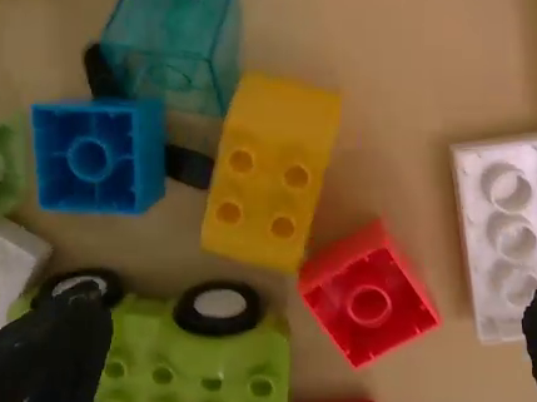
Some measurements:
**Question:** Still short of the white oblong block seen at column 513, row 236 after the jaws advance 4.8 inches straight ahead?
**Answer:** no

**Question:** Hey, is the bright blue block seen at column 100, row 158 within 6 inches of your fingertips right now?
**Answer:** yes

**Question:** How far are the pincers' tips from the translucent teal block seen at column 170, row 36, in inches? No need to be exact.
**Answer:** 3 inches

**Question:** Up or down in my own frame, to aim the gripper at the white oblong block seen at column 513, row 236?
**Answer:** down

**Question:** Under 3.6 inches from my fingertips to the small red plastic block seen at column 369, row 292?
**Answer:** yes

